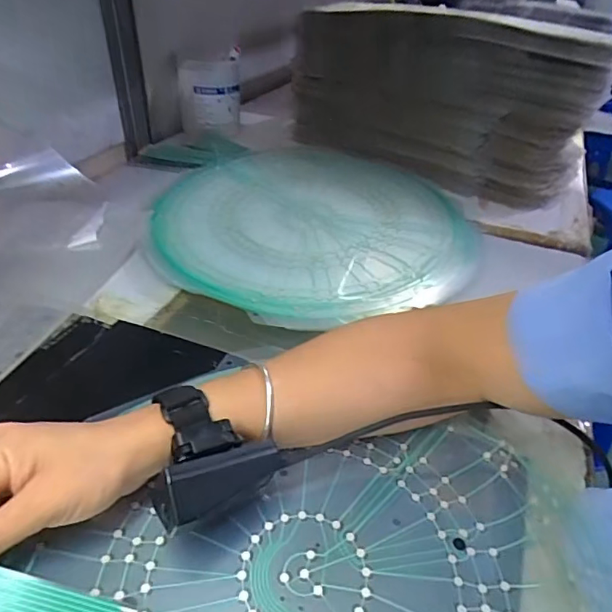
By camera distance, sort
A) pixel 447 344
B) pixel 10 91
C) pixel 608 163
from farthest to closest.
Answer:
pixel 608 163 > pixel 10 91 > pixel 447 344

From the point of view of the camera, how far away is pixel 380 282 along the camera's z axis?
490 mm

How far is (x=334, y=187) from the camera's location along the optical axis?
643 mm

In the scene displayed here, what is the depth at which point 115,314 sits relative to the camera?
46.7 centimetres

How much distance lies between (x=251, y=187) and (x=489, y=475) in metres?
0.459

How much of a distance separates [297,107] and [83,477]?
730mm

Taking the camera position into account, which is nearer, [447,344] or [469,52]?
[447,344]

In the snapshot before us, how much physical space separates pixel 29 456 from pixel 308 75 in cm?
69.2

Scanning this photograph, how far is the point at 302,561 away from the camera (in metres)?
0.287

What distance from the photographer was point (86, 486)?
266mm

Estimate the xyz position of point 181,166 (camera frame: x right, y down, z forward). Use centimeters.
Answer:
(-18.0, -20.1, 71.6)

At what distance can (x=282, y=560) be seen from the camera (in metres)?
0.287

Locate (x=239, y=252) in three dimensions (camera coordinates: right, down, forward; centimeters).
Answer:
(-7.2, -5.8, 53.5)

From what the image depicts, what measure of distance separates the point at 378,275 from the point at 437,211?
0.168 m

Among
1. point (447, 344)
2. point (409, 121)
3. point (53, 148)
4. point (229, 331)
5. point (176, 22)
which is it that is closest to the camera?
point (447, 344)

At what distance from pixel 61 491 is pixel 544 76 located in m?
0.640

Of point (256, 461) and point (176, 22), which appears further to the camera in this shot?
point (176, 22)

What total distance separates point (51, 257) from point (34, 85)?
0.213m

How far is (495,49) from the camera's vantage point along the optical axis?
23.32 inches

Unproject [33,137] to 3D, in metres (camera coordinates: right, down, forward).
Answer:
(-0.320, -0.199, 0.584)

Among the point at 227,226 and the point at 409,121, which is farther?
the point at 409,121

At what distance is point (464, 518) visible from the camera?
1.020 ft

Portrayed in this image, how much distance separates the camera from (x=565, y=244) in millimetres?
579
